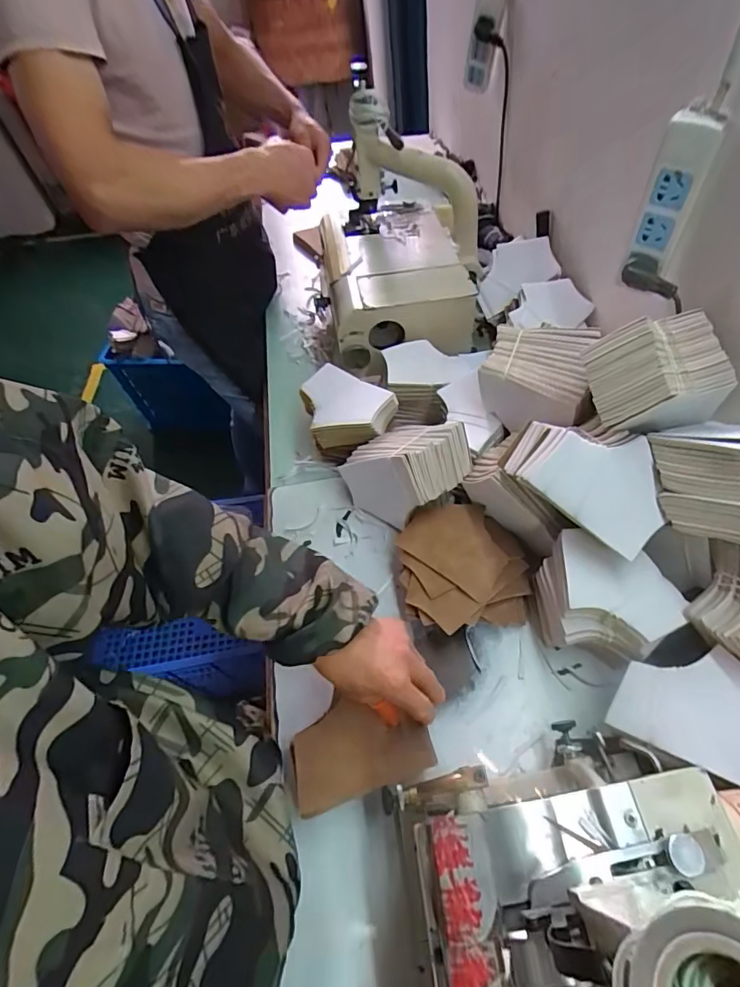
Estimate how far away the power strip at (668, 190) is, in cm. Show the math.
Edge pixels: (702, 108), (643, 291)
Real size ≈ 20.3 cm
Size in the image = sqrt((702 - 643)^2 + (291 - 108)^2) = 192 px
Focal length ≈ 470 px
Distance = focal length * real size / size in the image = 470 * 20.3 / 192 = 49.7 cm
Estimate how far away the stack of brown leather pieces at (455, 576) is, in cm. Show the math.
Edge pixels: (397, 566), (529, 566)
Real size ≈ 16.0 cm
Size in the image = 529 - 397 = 132 px
Distance = focal length * real size / size in the image = 470 * 16.0 / 132 = 57.0 cm
